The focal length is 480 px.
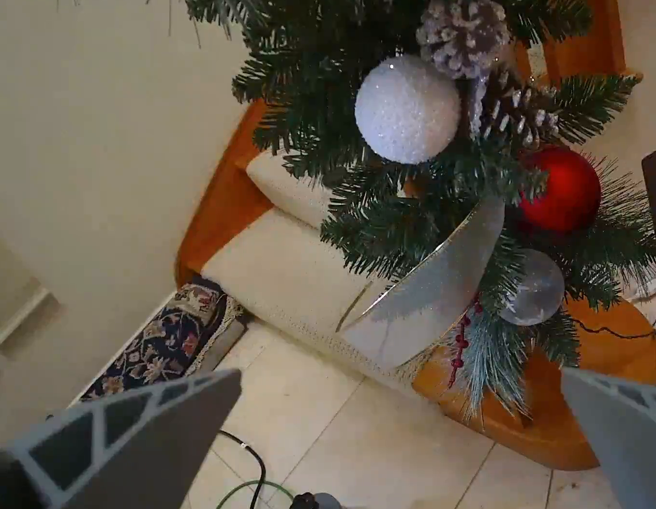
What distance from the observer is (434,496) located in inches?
36.79

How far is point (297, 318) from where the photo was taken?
1.35 m

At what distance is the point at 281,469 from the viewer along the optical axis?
46.21 inches

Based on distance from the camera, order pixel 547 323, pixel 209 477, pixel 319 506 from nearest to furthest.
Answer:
pixel 547 323, pixel 319 506, pixel 209 477

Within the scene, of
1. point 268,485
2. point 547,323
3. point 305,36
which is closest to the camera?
point 305,36

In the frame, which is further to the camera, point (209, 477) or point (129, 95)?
point (129, 95)

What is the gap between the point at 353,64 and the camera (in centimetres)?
30.4

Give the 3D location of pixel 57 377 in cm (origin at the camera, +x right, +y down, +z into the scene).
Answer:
(-89.2, 39.9, 155.2)

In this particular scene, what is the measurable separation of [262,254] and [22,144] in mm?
779

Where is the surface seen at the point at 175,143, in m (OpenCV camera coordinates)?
(-0.517, -0.370, 1.612)

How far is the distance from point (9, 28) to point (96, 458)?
5.175 ft

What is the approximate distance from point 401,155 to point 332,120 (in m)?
0.08

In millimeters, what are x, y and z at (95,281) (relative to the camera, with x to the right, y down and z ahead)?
(-761, 88, 1571)

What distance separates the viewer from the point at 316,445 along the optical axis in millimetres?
1175

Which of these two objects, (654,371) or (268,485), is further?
(268,485)

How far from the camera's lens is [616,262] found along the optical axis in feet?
1.27

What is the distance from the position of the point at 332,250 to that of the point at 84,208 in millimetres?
771

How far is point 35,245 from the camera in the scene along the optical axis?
1.43 metres

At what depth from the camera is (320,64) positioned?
0.999ft

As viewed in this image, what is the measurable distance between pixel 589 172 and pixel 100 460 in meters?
0.37

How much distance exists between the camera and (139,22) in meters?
1.42

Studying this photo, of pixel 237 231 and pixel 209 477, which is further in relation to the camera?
pixel 237 231

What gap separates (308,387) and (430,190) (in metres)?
1.05
